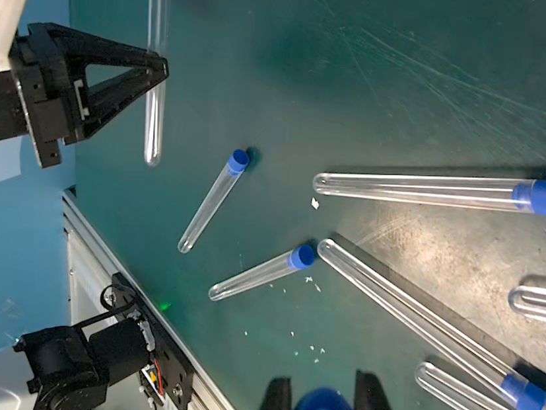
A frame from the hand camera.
**Is the surface at (0, 124) less than 19cm out from the lens? (Y/N)**
N

**Is it the case that the surface at (405, 229) is closer to the camera than the surface at (106, 276)? (Y/N)**
Y

**What's the z-distance of the surface at (442, 349) from the camera? Roughly is fine.**
Along the camera's viewing axis, the surface at (442, 349) is 26cm out.

**What is the depth value of the surface at (403, 266)? Roughly is fine.**
The photo places the surface at (403, 266) at a depth of 28cm.

**If you stretched a string from the surface at (446, 401) straight to the surface at (403, 266), how long would it be? Roughly is fine.**
The segment joining the surface at (446, 401) and the surface at (403, 266) has a length of 8cm.

